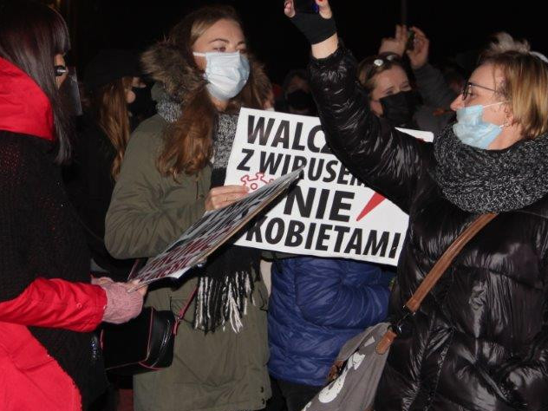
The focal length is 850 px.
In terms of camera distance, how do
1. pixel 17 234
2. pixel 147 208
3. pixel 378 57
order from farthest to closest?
pixel 378 57 > pixel 147 208 > pixel 17 234

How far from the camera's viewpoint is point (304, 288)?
399cm

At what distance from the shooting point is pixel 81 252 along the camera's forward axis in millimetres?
2744

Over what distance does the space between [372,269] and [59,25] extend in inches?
82.2

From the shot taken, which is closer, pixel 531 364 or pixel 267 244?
pixel 531 364

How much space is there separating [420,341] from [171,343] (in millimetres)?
940

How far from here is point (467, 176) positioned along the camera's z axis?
311cm

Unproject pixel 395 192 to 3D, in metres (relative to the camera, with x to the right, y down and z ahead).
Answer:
(0.49, -0.05, 3.44)

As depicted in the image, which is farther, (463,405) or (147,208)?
(147,208)

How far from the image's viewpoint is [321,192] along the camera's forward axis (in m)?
3.99

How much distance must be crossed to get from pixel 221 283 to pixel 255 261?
0.81 ft

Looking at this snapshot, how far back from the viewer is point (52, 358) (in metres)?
2.64

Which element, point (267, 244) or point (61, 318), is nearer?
point (61, 318)

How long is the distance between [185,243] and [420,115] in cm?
342

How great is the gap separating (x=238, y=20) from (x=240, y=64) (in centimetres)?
28

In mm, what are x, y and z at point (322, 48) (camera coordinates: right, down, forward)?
(178, -570, 3090)

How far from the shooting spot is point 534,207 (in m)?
3.08

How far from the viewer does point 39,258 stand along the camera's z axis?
8.46 feet

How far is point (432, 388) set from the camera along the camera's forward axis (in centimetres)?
307

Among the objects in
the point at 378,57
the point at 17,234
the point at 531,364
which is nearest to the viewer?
the point at 17,234

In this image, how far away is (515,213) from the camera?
308cm

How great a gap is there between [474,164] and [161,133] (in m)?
1.38

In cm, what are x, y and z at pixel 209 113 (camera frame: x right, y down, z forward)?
(-29, -42, 384)
